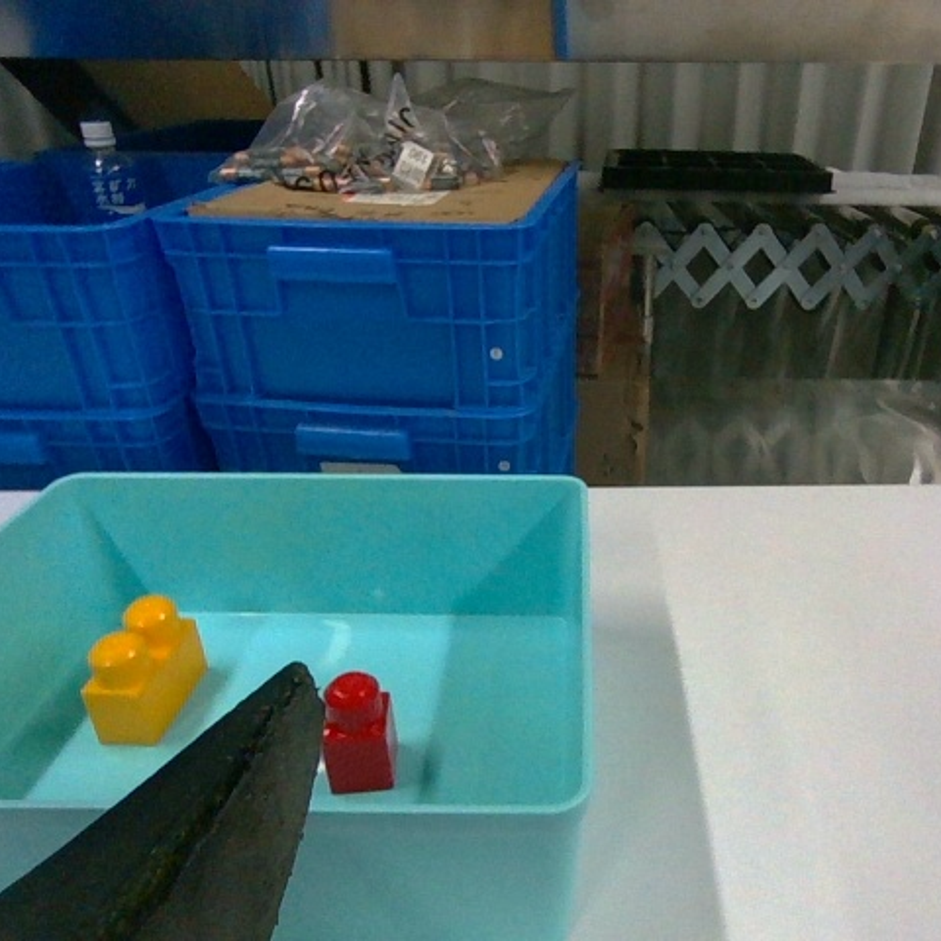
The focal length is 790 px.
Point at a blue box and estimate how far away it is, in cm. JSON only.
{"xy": [442, 587], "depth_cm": 49.8}
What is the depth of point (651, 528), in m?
0.610
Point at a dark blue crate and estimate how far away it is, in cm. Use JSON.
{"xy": [414, 314], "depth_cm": 65.2}
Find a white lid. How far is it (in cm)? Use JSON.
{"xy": [97, 132], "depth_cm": 88.6}
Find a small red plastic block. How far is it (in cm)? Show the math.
Position in the image: (357, 736)
Edge pixels: (360, 673), (360, 791)
Size in pixels = 791 - 673 = 118 px
Real size ≈ 5.9 cm
Distance from the camera = focal length * real size / size in pixels = 790 * 5.9 / 118 = 39.5 cm
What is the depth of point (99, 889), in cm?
6.3
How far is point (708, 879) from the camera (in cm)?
35.5
